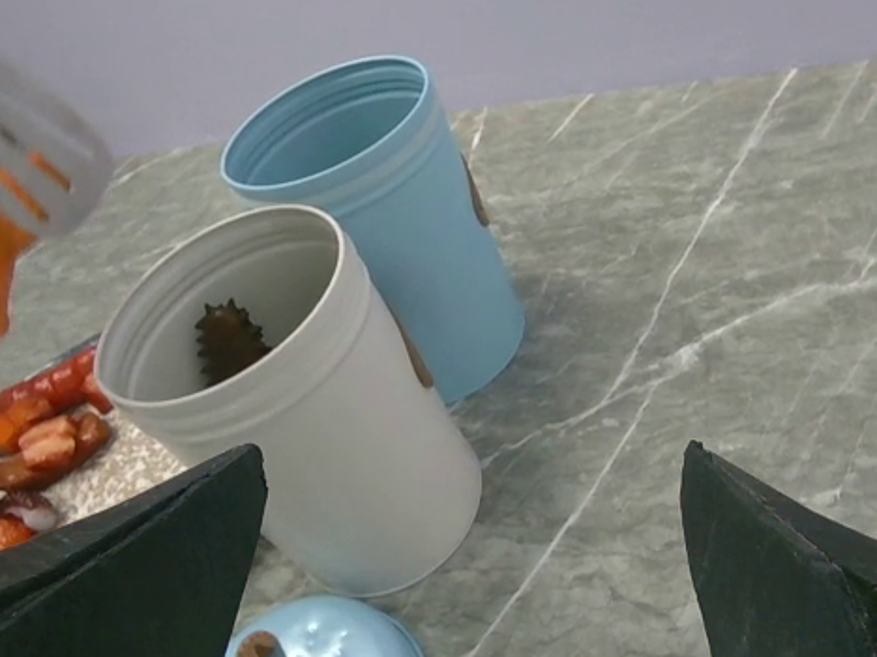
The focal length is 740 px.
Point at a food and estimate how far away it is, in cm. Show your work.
Pixel: (231, 345)
Opposite edges: (199, 350), (254, 325)
Size in the image = √((254 − 199)² + (350 − 325)²) = 60 px
Actual size ≈ 2.6 cm
Distance from the camera = focal length × actual size / size in the image = 740 × 2.6 / 60 = 32.1 cm
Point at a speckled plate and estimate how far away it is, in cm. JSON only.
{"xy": [132, 463], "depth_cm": 45.3}
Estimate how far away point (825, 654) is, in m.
0.082
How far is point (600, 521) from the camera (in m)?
0.339
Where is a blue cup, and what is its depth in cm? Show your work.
Pixel: (353, 115)
Opposite edges: (289, 88), (523, 322)
Size in the image = √((523 − 289)² + (322 − 88)²) = 331 px
Actual size ≈ 17.7 cm
Distance from the camera = focal length × actual size / size in the image = 740 × 17.7 / 331 = 39.6 cm
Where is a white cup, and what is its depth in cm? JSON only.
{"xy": [373, 472], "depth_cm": 29.8}
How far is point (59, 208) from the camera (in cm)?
25.2
